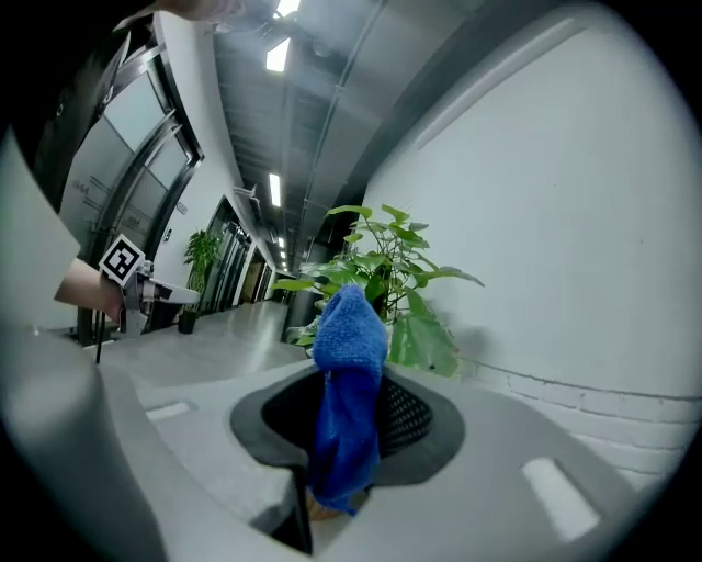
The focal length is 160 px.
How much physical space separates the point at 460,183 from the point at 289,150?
274.6 cm

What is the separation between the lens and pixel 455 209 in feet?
2.497

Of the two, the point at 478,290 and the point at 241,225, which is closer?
the point at 478,290

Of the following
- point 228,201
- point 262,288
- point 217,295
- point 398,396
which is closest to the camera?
point 398,396

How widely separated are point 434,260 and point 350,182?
2585 millimetres

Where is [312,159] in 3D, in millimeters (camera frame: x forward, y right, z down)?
(2383, -655, -2027)

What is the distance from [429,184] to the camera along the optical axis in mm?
1014

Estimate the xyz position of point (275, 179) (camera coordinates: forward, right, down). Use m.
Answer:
(2.750, -1.452, -1.951)

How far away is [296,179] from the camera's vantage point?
288.8cm

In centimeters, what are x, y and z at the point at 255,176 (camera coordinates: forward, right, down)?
(294.1, -207.5, -225.6)

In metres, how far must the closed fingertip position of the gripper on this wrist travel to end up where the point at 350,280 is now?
0.353

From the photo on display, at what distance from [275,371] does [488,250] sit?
78.1 centimetres

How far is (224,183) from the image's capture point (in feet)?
8.316

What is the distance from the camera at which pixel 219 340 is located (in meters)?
2.429

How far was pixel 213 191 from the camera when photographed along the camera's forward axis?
229.8 centimetres

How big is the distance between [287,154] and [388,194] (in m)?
2.043

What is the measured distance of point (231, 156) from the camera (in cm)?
237.2

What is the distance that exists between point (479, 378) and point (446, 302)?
346 millimetres

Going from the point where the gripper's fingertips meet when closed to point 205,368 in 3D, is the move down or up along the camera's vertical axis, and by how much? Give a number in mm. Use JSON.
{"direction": "down", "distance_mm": 1061}

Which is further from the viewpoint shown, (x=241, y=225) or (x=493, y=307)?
(x=241, y=225)

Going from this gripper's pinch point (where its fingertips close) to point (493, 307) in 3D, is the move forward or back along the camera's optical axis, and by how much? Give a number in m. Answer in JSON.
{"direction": "forward", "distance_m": 0.384}

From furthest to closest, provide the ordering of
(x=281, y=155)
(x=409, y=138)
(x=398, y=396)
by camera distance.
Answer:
(x=281, y=155) → (x=409, y=138) → (x=398, y=396)

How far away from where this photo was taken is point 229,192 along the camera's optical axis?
2841 millimetres

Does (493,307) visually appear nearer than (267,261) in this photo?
Yes

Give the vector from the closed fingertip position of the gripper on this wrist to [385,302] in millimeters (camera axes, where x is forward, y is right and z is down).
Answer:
(553, 147, 36)

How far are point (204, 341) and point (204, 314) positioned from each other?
1559mm

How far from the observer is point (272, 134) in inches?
77.32
